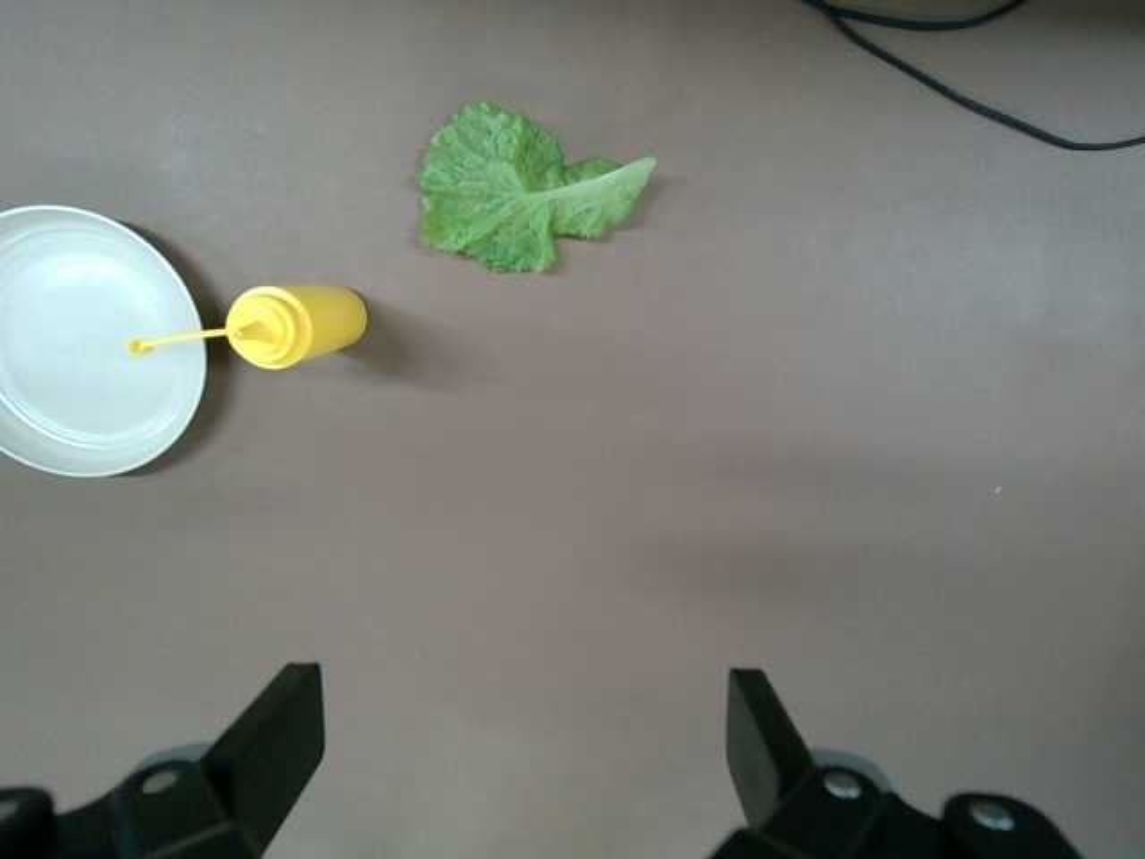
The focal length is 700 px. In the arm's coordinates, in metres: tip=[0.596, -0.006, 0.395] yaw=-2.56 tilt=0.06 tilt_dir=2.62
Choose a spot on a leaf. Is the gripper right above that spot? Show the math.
Leaf: pixel (503, 195)
Going straight down, the gripper lands at: (545, 423)
Error right in the image: about -0.027 m
Error up in the image: about 0.171 m
Image right, in the arm's axes = (cos(yaw), sin(yaw)) = (cos(-2.56), sin(-2.56)) = (-0.836, -0.549)
Image up, in the arm's axes = (-sin(yaw), cos(yaw)) = (0.549, -0.836)
Move = error right * image right + error up * image up = -0.027 * (-0.836, -0.549) + 0.171 * (0.549, -0.836) = (0.116, -0.128) m
New position = tip + move = (0.596, -0.006) + (0.116, -0.128) = (0.712, -0.134) m
Length of the move = sqrt(0.116^2 + (-0.128)^2) = 0.173 m
Lined up (within 0.02 m)? 0.173 >= 0.02, so no
